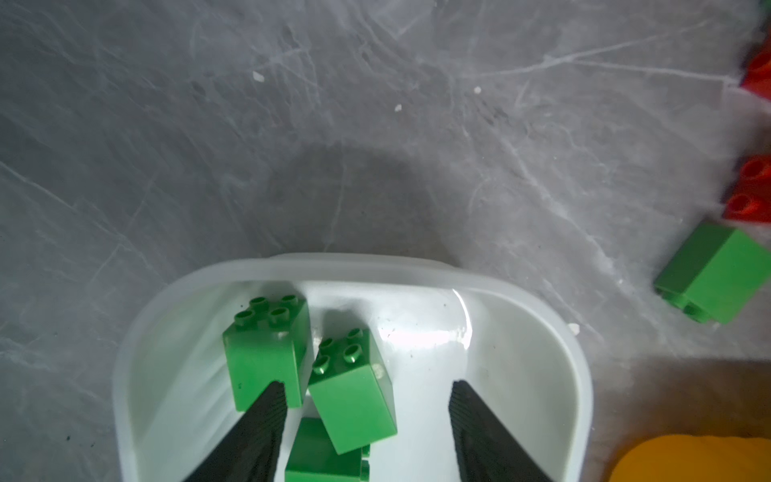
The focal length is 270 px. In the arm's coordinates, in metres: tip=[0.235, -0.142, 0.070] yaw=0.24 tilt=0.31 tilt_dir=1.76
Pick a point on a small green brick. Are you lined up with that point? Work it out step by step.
Small green brick: at (266, 340)
Going straight down, the gripper lands at: (369, 336)
Gap right in the image ≈ -0.047 m
Gap up in the image ≈ 0.006 m
Image right, in the arm's axes = (cos(yaw), sin(yaw)) = (cos(0.24), sin(0.24)) = (0.971, 0.238)
Image up, in the arm's axes = (-sin(yaw), cos(yaw)) = (-0.238, 0.971)
Move = gap right * image right + gap up * image up = -0.047 * (0.971, 0.238) + 0.006 * (-0.238, 0.971) = (-0.047, -0.005) m
Target = tip + move = (0.235, -0.142) + (-0.047, -0.005) = (0.188, -0.147) m
Distance to move = sqrt((-0.047)^2 + (-0.005)^2) = 0.047 m
Lined up (within 0.02 m)? 0.047 >= 0.02, so no
